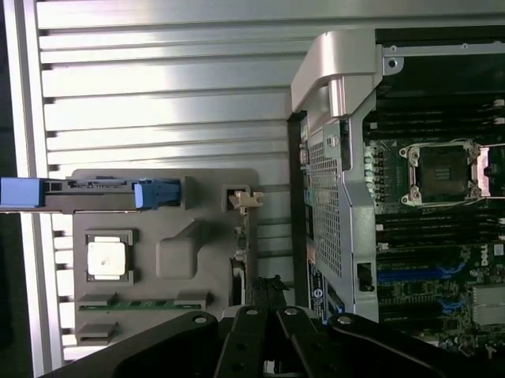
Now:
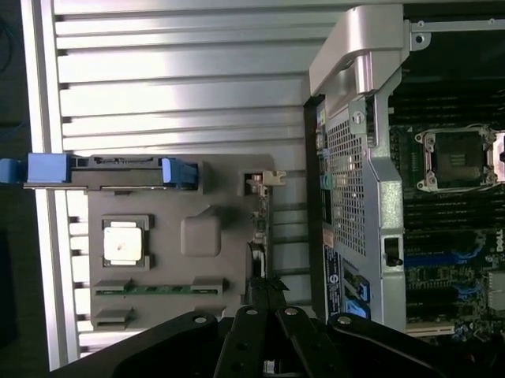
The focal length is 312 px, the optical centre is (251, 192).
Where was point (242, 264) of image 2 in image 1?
[226, 279]
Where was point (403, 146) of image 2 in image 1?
[387, 160]
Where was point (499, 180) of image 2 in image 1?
[483, 195]
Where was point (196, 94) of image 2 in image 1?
[181, 108]
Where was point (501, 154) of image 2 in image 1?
[485, 169]
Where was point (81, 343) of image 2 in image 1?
[66, 357]
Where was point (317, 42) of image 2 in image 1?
[302, 56]
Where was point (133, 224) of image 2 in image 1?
[117, 239]
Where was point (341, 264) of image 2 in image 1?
[324, 280]
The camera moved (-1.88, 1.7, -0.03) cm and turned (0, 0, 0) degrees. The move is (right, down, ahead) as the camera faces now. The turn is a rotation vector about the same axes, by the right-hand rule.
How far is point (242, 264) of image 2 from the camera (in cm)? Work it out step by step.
In image 1: (226, 279)
Lens distortion: small
With the camera's turn undone = (226, 279) rotated by (0, 0, 0) degrees = (226, 279)
Shift in x = 226 - 242 = -16 px
Pixels from centre = 226 - 251 = -25 px
Depth = (focal length * move right - pixels from centre * move ahead) / shift = (312 * (-1.88) - (-25) * (-0.03)) / (-16) = (-586.56 - 0.75) / (-16) = -587.31 / (-16) = 36.7 cm
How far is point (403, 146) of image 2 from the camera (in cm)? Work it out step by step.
In image 1: (387, 160)
Lens distortion: small
With the camera's turn undone = (387, 160) rotated by (0, 0, 0) degrees = (387, 160)
Shift in x = 387 - 403 = -16 px
Pixels from centre = 387 - 251 = 136 px
Depth = (focal length * move right - pixels from centre * move ahead) / shift = (312 * (-1.88) - 136 * (-0.03)) / (-16) = (-586.56 - (-4.08)) / (-16) = -582.48 / (-16) = 36.4 cm
